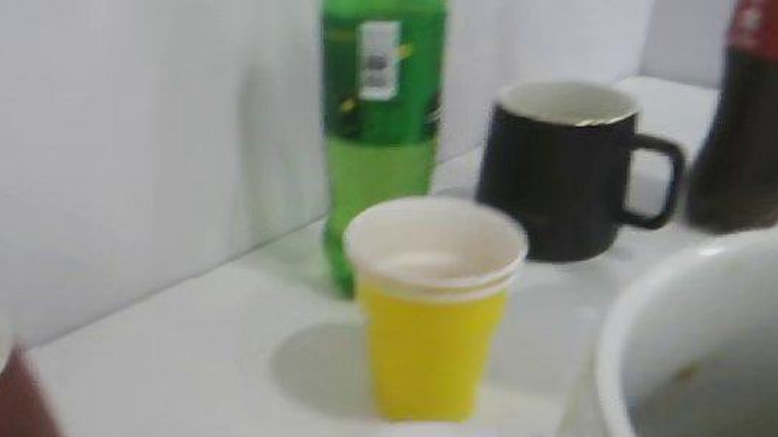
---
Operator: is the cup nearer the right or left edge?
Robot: right
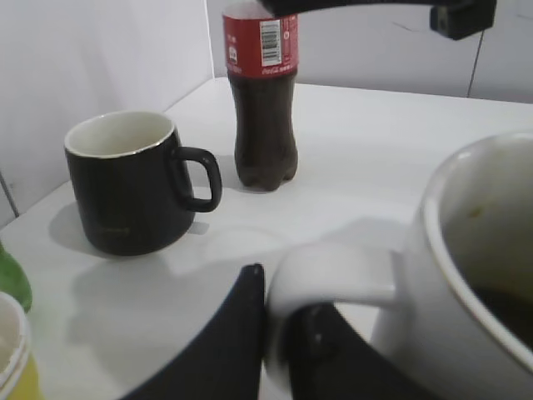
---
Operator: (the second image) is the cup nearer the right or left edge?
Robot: left
